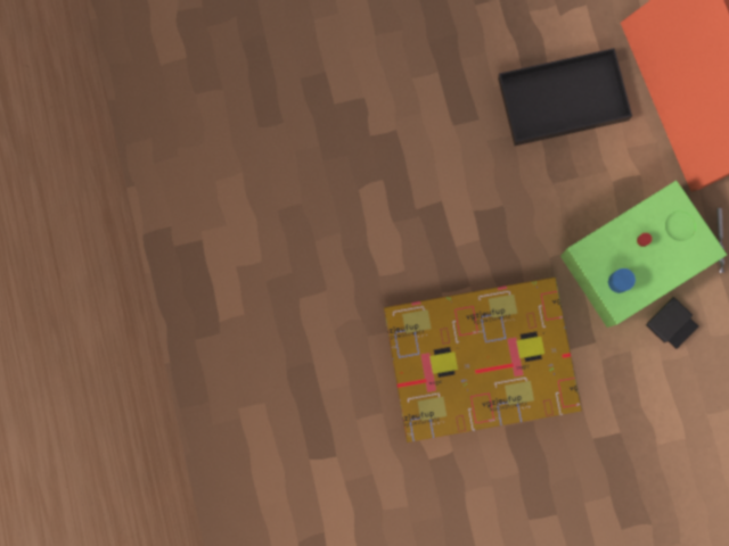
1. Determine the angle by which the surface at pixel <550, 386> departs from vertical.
approximately 90°
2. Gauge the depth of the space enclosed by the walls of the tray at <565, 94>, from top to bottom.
approximately 0.013 m
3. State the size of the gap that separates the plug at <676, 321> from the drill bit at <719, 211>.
approximately 0.047 m
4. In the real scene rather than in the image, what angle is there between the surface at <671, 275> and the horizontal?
approximately 0°
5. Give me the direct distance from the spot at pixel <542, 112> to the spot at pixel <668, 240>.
approximately 0.173 m
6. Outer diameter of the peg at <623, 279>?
approximately 0.019 m
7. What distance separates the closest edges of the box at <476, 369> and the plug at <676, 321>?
approximately 0.076 m
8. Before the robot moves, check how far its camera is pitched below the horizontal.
approximately 81°
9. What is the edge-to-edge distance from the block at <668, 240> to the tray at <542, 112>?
approximately 0.075 m
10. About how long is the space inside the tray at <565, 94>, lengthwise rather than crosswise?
approximately 0.109 m
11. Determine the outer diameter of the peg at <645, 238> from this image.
approximately 0.011 m
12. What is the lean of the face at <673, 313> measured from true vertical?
approximately 90°
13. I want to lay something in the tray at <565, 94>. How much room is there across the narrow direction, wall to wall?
approximately 0.065 m
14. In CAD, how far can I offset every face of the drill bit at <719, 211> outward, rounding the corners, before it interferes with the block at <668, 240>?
approximately 0.007 m
